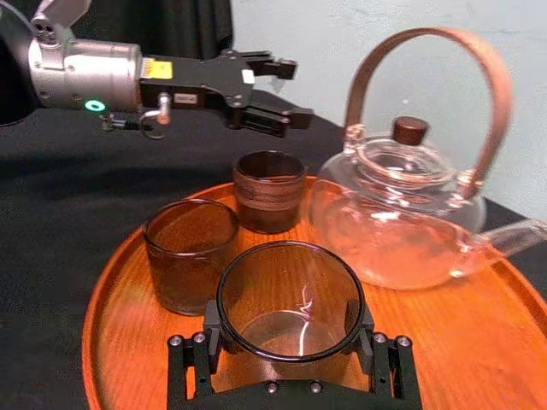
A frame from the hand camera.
Query: Quick one: depth of point x=395, y=325?
Result: 24.8 cm
Query: Could you estimate how far point x=421, y=56 is from the camera?
Result: 47.1 cm
Query: Point x=430, y=120 to point x=395, y=325, how far?
Result: 34.7 cm
